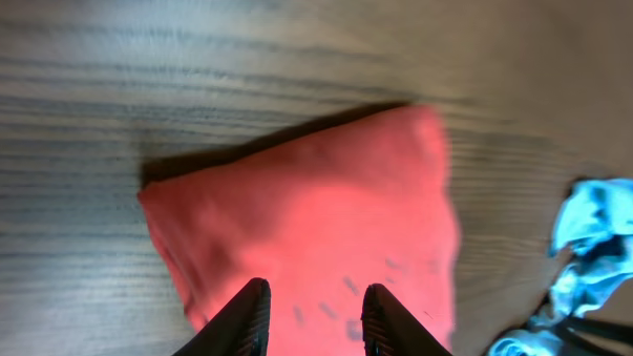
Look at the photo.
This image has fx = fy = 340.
The spot at pixel (485,264) appears at a camera distance of thirty-nine centimetres.
The spot at pixel (120,302) appears at a camera distance of seventeen centimetres.
The spot at pixel (58,337) appears at a camera distance of sixteen centimetres.
